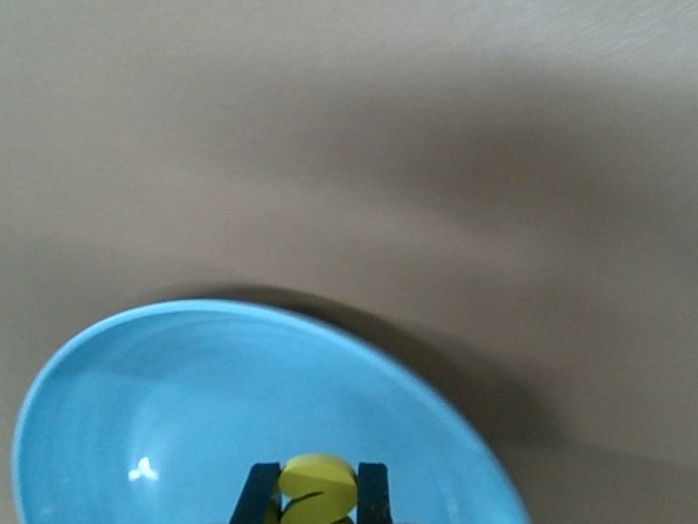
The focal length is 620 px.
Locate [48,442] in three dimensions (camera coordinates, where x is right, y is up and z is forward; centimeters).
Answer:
(-11.4, -6.9, 23.3)

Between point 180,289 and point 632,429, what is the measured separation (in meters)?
0.16

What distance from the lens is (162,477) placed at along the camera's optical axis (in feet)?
0.80

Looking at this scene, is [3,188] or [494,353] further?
[3,188]

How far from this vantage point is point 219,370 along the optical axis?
21.8cm

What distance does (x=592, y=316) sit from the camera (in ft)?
0.59

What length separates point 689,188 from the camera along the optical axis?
0.533 feet

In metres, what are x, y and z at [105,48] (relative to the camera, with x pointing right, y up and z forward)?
(-0.077, 0.067, 0.195)

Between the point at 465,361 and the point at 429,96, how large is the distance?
83mm

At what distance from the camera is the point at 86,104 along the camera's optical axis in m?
0.20

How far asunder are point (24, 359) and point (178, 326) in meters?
0.09

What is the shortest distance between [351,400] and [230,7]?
129 millimetres

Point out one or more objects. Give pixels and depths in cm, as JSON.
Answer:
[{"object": "blue plate", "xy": [161, 402], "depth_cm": 23.1}]

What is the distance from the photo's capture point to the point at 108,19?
0.19 meters

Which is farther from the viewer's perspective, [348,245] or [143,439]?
[143,439]

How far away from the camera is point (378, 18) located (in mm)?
170

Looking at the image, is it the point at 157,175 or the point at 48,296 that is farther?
the point at 48,296

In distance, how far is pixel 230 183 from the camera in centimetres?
19.8
